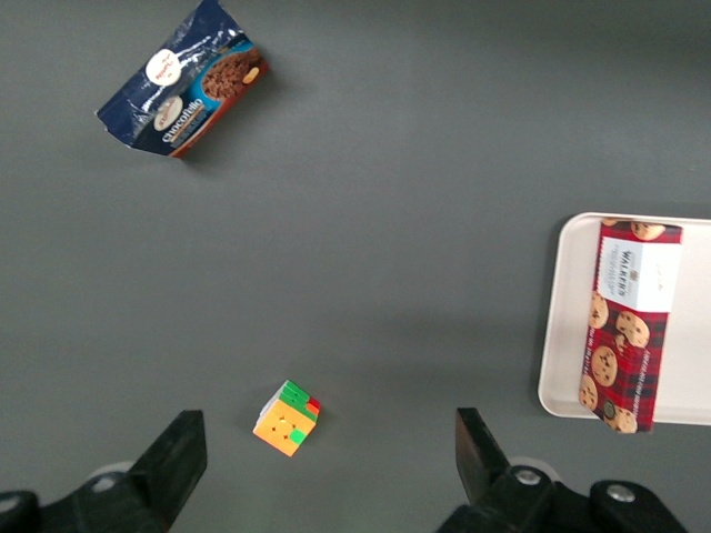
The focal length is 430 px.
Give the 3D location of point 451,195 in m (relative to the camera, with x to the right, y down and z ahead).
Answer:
(0.113, -0.093, 0.522)

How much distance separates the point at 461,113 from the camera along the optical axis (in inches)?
19.88

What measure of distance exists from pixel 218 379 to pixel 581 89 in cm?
57.3

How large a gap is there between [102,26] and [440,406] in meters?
0.62

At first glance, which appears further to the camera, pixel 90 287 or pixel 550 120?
pixel 90 287

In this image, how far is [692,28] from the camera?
1.598 ft

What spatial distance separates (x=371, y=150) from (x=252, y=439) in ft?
1.34

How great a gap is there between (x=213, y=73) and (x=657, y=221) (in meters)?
0.53

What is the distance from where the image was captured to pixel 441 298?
54.5cm

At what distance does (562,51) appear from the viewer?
49.2 centimetres

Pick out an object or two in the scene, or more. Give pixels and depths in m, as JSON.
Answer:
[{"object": "small puzzle cube", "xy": [287, 418], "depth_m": 0.511}]

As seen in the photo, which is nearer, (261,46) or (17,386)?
(261,46)

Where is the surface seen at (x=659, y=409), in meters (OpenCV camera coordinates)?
(0.400, 0.182, 0.569)

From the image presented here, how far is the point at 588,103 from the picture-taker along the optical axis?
1.646 feet

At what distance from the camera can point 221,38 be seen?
1.279ft

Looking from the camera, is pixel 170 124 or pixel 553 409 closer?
pixel 170 124

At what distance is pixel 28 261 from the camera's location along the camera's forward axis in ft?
1.77

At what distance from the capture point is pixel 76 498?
0.10 metres
